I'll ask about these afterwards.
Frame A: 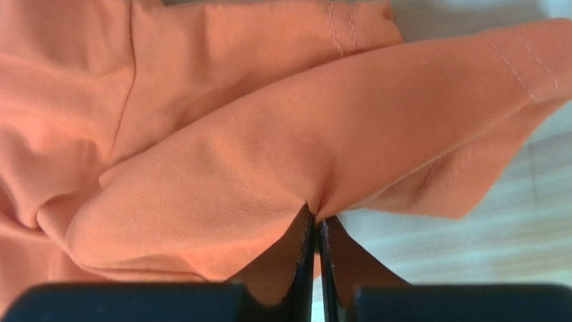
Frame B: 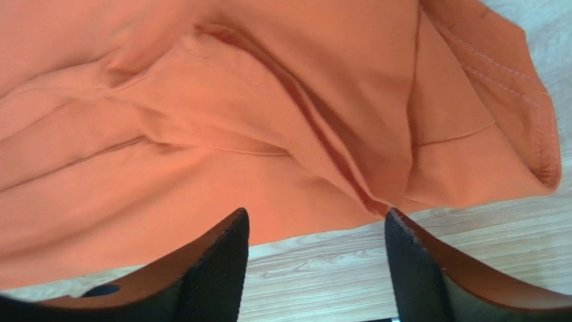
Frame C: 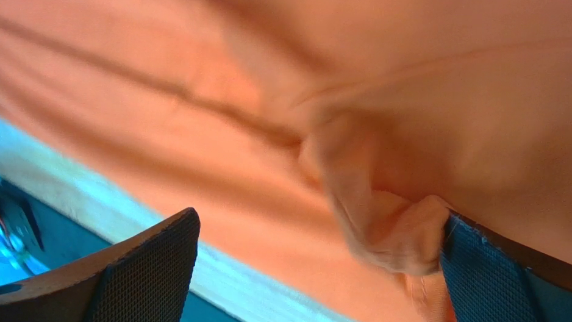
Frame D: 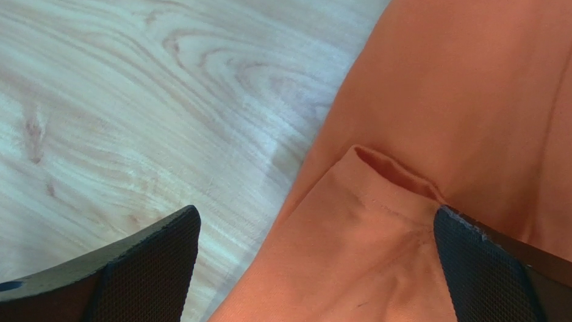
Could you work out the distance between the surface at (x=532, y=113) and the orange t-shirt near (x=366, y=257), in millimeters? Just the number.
83
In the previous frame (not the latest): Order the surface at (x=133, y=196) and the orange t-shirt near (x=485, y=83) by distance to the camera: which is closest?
orange t-shirt near (x=485, y=83)
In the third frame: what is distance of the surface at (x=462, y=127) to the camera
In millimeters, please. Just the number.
139
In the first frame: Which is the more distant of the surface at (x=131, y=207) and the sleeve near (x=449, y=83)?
surface at (x=131, y=207)
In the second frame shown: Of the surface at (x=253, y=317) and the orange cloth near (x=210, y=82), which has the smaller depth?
orange cloth near (x=210, y=82)
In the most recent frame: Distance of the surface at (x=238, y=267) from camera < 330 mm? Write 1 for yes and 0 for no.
1
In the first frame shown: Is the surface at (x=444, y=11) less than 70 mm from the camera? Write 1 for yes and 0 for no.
0
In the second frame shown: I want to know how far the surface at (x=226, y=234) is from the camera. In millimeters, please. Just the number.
114
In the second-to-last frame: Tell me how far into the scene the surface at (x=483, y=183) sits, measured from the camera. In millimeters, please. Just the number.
144
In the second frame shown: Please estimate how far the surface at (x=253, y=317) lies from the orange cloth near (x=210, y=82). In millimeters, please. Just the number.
192
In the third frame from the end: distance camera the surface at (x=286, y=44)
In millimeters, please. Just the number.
215
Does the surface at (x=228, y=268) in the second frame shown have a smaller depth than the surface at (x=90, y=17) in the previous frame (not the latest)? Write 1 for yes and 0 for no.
1
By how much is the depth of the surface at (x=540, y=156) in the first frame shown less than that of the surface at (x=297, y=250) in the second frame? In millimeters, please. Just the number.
155
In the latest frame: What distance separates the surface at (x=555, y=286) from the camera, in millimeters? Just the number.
69
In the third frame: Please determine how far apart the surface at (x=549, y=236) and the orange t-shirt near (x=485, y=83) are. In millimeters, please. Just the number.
64
